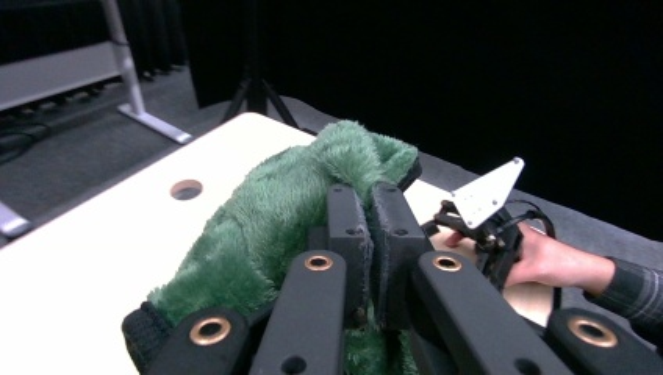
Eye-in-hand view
(1) Work out how far the fur @ (x=274, y=211) is from point (x=646, y=308). Reply in plain English.
Solution: That's roughly 18.6 inches.
(2) Need the farther of point (x=544, y=178) and the fur @ (x=274, y=211) from the camera. Reply in plain English.
Solution: It's point (x=544, y=178).
(3) How far is point (x=113, y=338) to point (x=533, y=132)? Reply in plain English.
Solution: Roughly 42.3 inches in a straight line.
(4) camera to point (x=113, y=338) longer than camera to point (x=293, y=50)? (Y/N)
Solution: N
(5) Camera-wise, point (x=646, y=308) or point (x=533, y=132), which is closer? Reply in plain English.
Solution: Should be point (x=646, y=308).
(6) So is point (x=282, y=19) further from the camera than 89 inches, would you say? (Y/N)
Solution: N
(7) What's the distance from my viewpoint to point (x=139, y=158)? Reply in plain English.
Solution: Around 63.0 inches.
(8) How far is point (x=293, y=50) away from point (x=282, y=19)? Reply in plain English.
Solution: Best guess: 5.0 inches.
